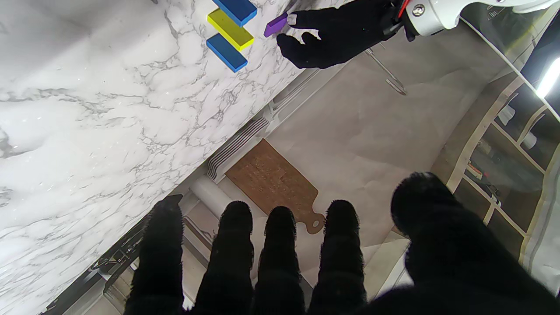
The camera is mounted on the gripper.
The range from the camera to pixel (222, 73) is 335 mm.
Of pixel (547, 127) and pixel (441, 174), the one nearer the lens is pixel (441, 174).
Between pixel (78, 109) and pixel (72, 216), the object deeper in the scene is pixel (72, 216).
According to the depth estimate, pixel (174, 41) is 211 mm from the camera.
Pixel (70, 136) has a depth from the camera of 196 mm.
